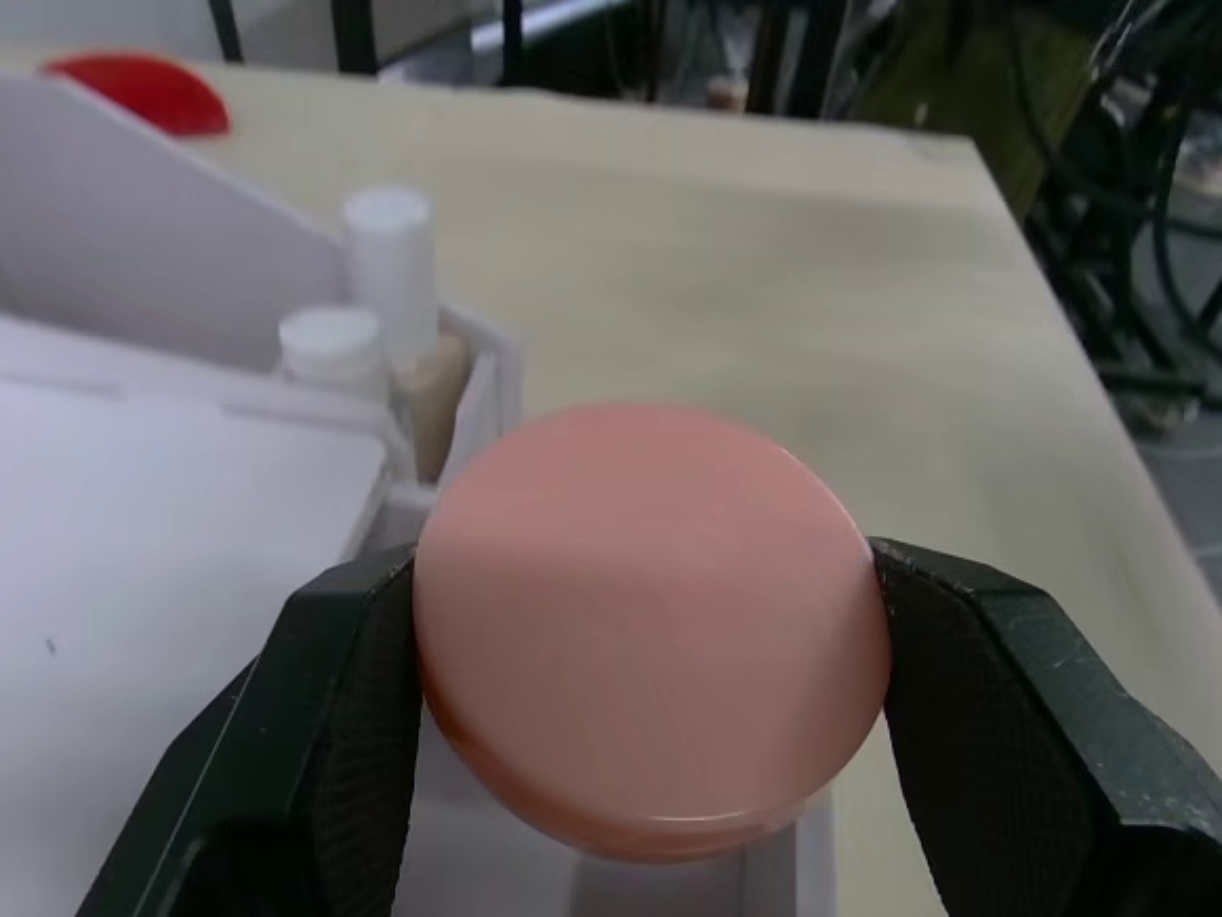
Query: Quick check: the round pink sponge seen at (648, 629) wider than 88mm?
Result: No.
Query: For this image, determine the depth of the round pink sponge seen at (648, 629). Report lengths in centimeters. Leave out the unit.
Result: 8.9
